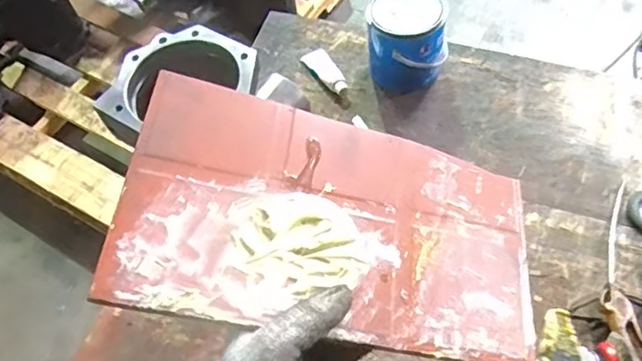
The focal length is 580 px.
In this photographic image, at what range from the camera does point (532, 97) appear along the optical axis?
1.190 meters

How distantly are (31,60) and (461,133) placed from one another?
57.98 inches

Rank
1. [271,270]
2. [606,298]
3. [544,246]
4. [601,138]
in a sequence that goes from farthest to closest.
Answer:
[601,138], [544,246], [606,298], [271,270]

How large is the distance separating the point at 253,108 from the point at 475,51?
0.923m

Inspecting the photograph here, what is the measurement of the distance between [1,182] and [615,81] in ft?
5.520

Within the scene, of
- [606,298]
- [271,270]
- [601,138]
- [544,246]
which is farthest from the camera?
[601,138]

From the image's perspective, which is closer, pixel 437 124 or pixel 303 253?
pixel 303 253

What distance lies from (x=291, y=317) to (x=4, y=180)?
1694 millimetres

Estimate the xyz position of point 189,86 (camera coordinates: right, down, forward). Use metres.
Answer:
(-0.097, -0.069, 0.430)

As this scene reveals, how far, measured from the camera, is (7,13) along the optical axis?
163.4 centimetres

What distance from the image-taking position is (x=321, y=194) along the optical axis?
42.7cm

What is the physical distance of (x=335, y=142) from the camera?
17.62 inches

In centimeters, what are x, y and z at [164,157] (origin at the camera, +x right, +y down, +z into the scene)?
(-10.9, -1.6, 40.9)

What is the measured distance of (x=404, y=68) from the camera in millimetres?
1175

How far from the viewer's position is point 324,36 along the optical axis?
1327 mm

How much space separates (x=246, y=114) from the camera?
1.447ft

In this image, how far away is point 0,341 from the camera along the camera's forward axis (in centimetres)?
156.2

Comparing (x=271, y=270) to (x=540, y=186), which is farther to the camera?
(x=540, y=186)

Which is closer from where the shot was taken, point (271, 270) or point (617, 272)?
point (271, 270)

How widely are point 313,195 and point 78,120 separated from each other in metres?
1.630

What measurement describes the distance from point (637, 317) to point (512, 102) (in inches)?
18.58

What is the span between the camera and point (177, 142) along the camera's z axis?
41.2 cm

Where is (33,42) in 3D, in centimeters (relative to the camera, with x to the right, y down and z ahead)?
(-87.2, -41.9, 179.3)
